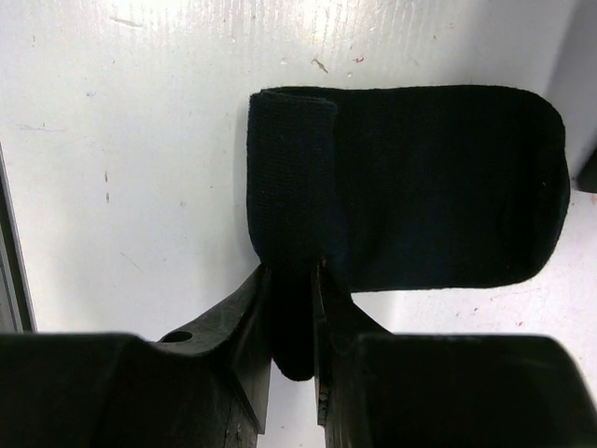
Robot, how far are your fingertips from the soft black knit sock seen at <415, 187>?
Approx. 59 mm.

